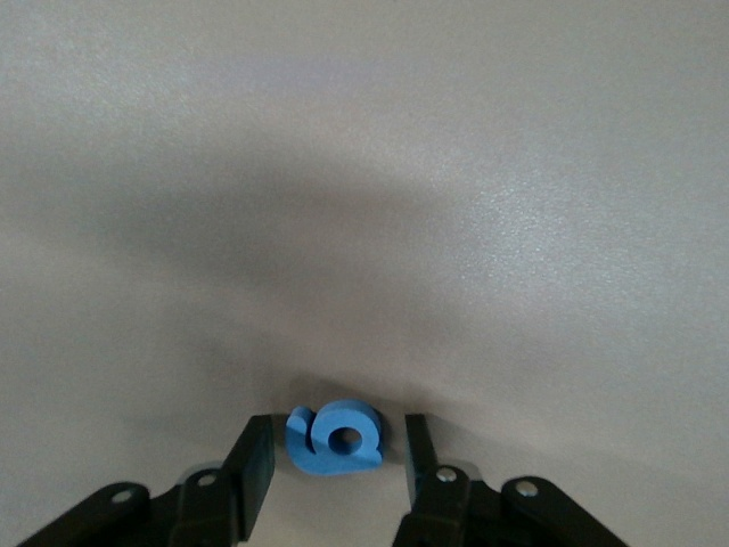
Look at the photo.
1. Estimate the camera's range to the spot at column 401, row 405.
It's 0.155 m away.
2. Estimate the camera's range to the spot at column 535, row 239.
It's 0.146 m away.
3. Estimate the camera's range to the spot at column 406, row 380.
It's 0.154 m away.
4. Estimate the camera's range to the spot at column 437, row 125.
It's 0.143 m away.
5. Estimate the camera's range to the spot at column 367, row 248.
It's 0.148 m away.
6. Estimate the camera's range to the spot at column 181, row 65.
It's 0.143 m away.
